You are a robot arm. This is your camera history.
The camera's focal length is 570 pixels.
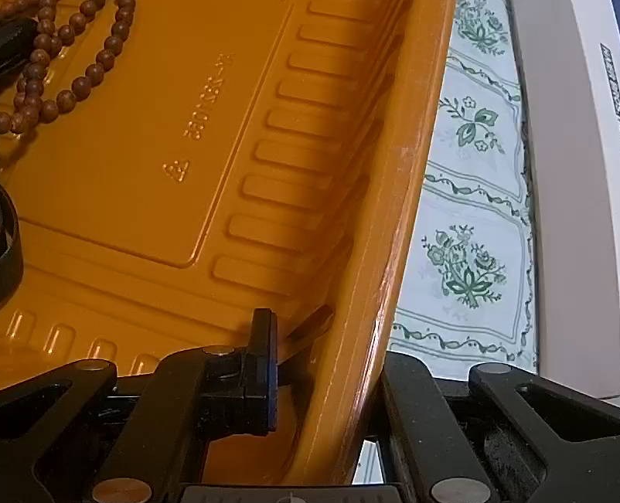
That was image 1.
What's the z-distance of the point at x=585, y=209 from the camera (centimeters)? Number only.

29.2

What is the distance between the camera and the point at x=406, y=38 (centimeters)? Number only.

13.7

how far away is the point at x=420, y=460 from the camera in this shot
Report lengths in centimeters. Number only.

6.8

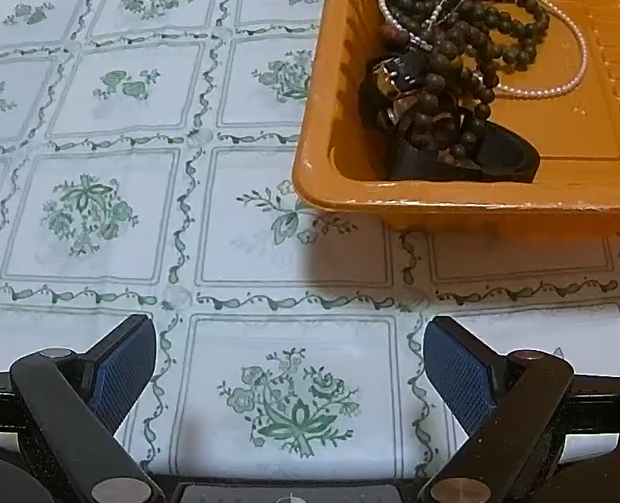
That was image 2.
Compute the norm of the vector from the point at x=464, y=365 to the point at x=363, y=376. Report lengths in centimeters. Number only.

10.7

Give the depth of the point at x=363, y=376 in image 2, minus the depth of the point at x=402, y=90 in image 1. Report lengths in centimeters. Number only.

8.4

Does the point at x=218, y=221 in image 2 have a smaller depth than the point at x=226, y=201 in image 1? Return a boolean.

False

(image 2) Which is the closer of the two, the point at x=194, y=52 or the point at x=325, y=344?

point at x=325, y=344

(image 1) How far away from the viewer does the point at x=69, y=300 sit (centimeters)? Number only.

18.0

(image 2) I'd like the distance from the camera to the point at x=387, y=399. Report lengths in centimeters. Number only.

20.7

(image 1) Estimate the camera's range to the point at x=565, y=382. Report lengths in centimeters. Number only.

27.7

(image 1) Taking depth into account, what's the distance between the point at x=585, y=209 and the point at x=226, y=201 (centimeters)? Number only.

20.6

